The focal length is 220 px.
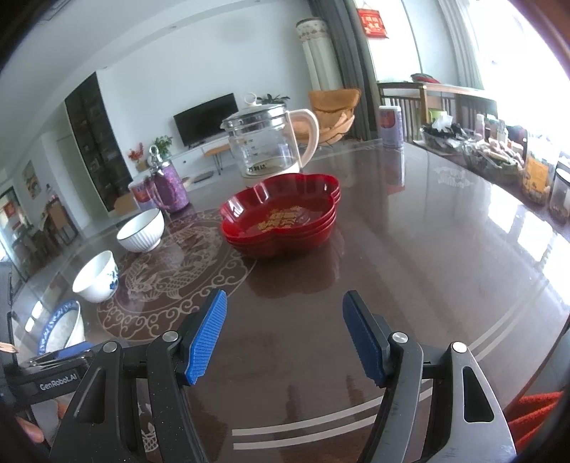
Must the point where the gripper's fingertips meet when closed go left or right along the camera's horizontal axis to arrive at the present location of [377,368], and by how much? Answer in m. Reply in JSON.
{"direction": "right", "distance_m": 0.033}

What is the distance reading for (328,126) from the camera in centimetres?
174.1

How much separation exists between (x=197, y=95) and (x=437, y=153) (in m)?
2.879

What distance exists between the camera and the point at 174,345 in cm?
6.8

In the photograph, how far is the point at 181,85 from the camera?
2.216 metres

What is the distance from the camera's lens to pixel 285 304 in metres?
0.228

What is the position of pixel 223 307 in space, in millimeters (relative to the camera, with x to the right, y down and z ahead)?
(-31, 38, 110)

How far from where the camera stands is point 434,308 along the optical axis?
169 mm

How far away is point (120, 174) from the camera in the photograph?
8.383ft

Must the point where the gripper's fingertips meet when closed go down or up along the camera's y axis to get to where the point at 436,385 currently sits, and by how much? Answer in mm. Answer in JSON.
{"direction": "down", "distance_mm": 22}

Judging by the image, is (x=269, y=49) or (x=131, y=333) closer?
(x=131, y=333)

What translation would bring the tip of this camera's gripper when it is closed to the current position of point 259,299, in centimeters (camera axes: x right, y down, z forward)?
(-2.6, 3.6, 11.2)

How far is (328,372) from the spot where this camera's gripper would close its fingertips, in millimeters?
90

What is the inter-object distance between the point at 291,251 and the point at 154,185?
41.2cm

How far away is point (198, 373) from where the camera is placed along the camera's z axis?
67 mm

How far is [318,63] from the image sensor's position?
6.728 ft

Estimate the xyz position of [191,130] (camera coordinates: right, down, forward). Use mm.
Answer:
(-1226, -1419, 2554)

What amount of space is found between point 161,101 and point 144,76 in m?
0.539

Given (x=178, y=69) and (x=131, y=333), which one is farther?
(x=178, y=69)

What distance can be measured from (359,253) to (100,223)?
417.4 centimetres

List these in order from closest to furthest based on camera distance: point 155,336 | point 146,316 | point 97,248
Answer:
point 155,336 < point 146,316 < point 97,248

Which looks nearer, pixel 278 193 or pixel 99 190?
pixel 278 193

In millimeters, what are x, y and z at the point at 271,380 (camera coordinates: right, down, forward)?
(-9, 125, 160)

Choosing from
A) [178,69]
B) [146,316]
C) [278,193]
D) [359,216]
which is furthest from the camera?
[178,69]

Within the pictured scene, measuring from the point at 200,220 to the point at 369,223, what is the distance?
1.104ft

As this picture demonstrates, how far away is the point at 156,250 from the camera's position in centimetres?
39.7

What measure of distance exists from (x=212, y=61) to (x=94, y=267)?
300.9 centimetres
